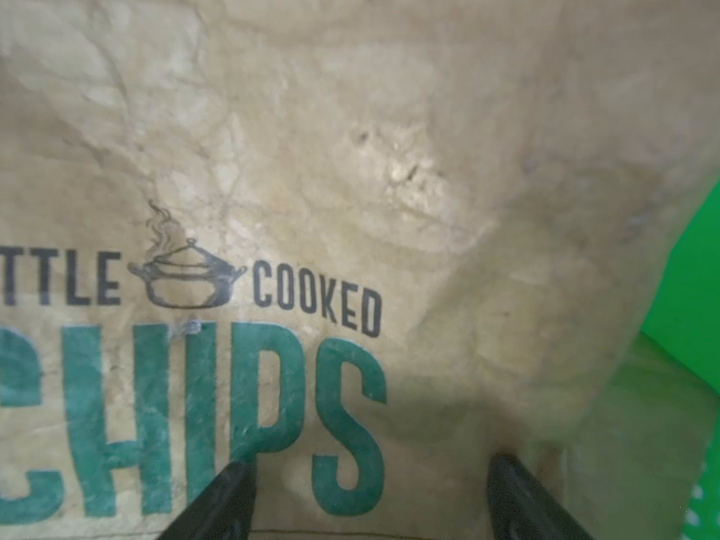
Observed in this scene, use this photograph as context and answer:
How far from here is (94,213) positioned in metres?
0.080

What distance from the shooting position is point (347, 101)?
8.2 cm

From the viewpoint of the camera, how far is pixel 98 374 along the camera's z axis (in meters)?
0.081

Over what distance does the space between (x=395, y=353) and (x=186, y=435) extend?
59mm

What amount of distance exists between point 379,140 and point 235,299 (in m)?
0.052

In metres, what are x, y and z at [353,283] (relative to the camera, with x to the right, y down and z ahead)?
(-0.001, 0.003, 0.085)

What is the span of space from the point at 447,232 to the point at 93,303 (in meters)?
0.092

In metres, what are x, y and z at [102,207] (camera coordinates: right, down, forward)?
(-0.064, -0.014, 0.080)

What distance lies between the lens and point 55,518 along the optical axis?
81mm

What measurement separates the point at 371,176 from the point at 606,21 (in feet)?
0.215

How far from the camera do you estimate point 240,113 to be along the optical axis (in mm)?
82

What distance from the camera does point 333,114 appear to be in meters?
0.082

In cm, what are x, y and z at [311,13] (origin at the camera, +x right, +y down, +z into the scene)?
(-1.2, -5.7, 8.0)

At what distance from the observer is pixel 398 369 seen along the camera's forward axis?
0.284 ft

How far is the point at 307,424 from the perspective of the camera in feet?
0.283

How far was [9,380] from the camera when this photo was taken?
0.078m

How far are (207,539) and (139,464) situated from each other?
0.112 feet

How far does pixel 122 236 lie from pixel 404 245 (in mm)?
71
